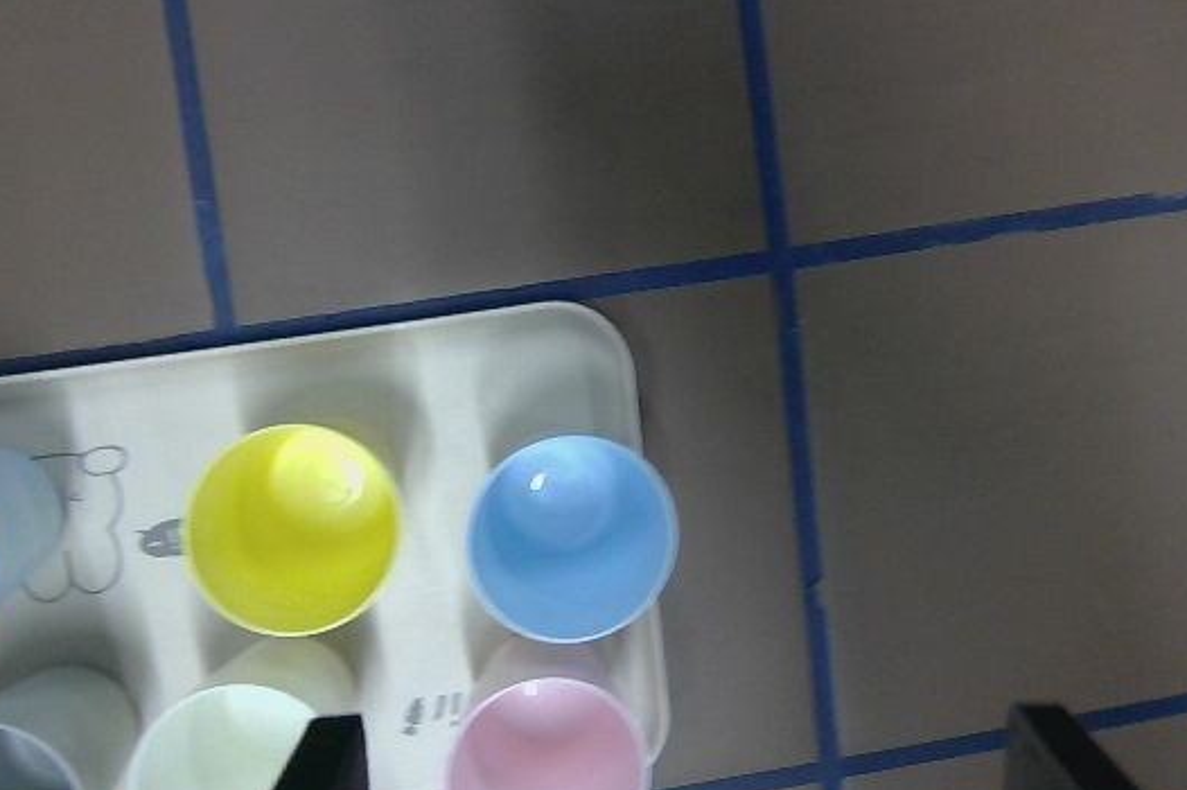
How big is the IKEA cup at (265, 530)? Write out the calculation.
Actual size ≈ 8.1 cm
Edges: (186, 530), (398, 530)
Size in the image = 398 - 186 = 212 px
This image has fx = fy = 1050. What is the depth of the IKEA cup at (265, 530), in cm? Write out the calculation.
Distance from the camera = focal length × actual size / size in the image = 1050 × 8.1 / 212 = 40.1 cm
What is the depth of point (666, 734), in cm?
49.4
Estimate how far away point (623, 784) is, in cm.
41.1
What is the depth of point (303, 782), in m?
0.126
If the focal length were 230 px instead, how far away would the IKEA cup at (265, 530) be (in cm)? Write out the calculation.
Distance from the camera = focal length × actual size / size in the image = 230 × 8.1 / 212 = 8.8 cm
